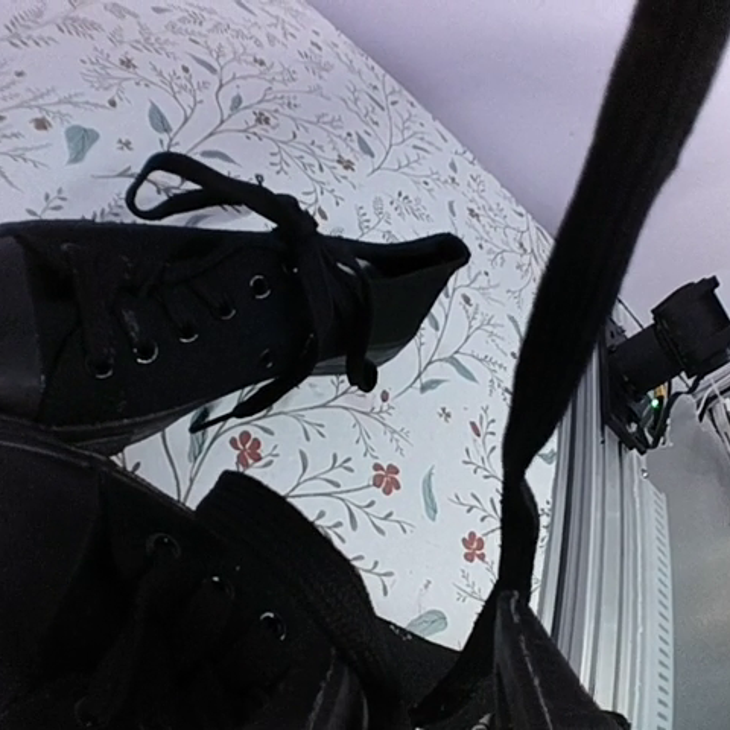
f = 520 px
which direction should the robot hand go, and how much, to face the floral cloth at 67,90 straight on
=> 0.204 metres left, then 0.130 metres up
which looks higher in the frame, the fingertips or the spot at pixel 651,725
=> the fingertips
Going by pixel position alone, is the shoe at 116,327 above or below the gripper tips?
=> above
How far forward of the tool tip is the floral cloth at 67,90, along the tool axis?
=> around 0.195 metres
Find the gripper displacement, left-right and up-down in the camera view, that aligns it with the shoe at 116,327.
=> 0.096 metres left, then 0.036 metres up
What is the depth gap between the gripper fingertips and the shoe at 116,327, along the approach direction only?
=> around 0.066 metres
